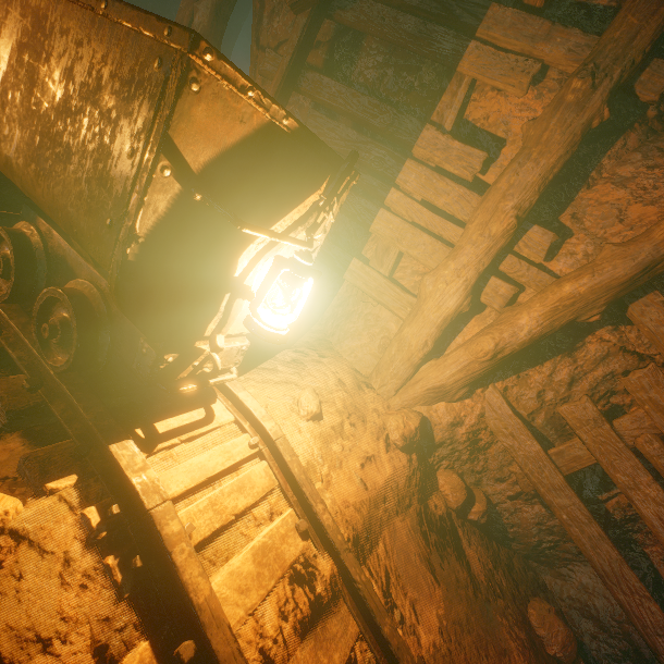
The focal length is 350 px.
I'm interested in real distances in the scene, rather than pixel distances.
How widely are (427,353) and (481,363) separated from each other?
44 centimetres

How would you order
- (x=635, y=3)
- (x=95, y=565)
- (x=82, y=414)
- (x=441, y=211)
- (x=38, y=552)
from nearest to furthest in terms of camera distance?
(x=38, y=552), (x=95, y=565), (x=82, y=414), (x=635, y=3), (x=441, y=211)

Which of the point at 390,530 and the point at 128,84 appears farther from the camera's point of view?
the point at 390,530

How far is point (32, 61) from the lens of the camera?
1.20 meters

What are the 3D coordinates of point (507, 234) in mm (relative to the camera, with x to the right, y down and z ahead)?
(1375, -761, 2693)

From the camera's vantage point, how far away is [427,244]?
3198mm

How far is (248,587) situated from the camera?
1.39m

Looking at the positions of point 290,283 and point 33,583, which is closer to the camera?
point 33,583

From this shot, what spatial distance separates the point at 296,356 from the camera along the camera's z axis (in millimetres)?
3158

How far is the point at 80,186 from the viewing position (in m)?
1.12

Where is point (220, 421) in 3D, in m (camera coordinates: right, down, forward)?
(-0.58, 0.47, 1.84)

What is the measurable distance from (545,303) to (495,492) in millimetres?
1990

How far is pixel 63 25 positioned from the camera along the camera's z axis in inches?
43.5

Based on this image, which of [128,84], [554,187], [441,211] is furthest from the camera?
[441,211]

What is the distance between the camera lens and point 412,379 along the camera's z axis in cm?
317

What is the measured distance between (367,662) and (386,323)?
2.47 metres

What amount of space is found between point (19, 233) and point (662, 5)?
3944 millimetres

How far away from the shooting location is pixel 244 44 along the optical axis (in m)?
16.0

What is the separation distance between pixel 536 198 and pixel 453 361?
1395 mm

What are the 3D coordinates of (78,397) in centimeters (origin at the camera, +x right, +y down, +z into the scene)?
(-101, 26, 141)

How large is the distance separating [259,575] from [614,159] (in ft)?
12.8

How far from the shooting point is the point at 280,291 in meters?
1.73

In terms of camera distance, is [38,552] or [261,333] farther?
[261,333]
